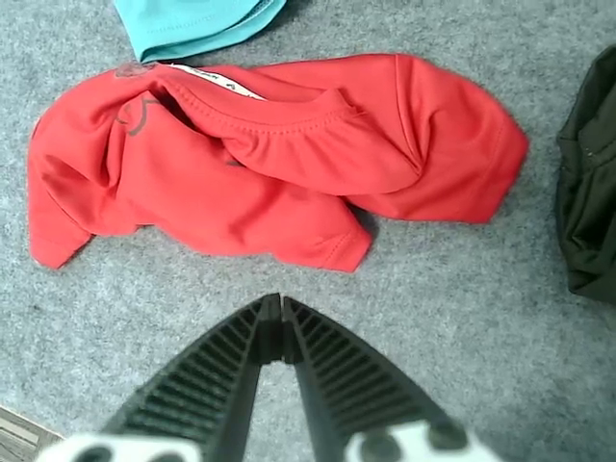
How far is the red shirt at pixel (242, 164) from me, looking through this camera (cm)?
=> about 22.9 centimeters
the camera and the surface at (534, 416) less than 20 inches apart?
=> yes
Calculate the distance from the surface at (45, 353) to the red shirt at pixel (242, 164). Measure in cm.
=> about 20.0 centimeters
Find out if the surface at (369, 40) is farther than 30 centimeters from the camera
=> no
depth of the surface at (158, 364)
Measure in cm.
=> about 28.2 centimeters
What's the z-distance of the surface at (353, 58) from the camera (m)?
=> about 0.237 meters
